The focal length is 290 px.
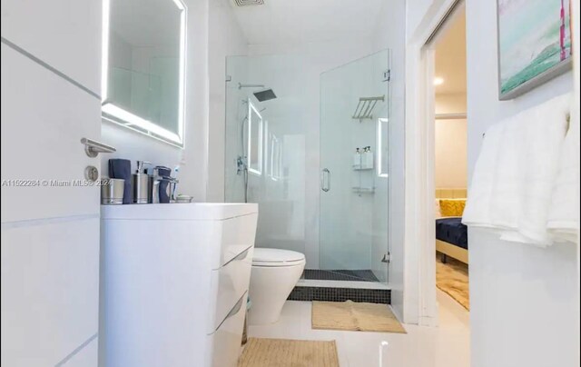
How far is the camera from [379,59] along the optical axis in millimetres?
2557

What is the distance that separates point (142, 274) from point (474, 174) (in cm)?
110

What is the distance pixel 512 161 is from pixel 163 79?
1749 millimetres

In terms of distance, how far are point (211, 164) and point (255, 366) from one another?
1.41 metres

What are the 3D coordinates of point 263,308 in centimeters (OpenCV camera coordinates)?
(-18, 83, 194)

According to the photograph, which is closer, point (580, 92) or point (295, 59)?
point (580, 92)

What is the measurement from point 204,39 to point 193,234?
68.4 inches

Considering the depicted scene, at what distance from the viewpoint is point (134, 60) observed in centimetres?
145

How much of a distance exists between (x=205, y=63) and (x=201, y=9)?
365 millimetres

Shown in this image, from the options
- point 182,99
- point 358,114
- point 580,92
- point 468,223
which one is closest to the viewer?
point 580,92

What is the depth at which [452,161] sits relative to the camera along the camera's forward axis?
4469mm

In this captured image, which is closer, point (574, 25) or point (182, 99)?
point (574, 25)

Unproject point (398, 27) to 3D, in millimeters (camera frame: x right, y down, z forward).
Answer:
(817, -1182, 2211)

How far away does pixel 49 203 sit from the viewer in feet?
2.14

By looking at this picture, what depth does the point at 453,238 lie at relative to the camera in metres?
3.29

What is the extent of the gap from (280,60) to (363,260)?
2.24 metres

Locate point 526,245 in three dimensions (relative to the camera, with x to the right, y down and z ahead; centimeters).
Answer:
(65, 17, 80)

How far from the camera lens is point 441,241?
3691 millimetres

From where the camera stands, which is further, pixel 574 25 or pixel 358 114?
pixel 358 114

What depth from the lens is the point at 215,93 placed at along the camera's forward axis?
240cm

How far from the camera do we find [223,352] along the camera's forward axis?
1094 mm

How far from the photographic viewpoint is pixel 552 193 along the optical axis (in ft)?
1.98

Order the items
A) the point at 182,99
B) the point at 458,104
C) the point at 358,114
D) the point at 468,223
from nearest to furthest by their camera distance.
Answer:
the point at 468,223 → the point at 182,99 → the point at 358,114 → the point at 458,104
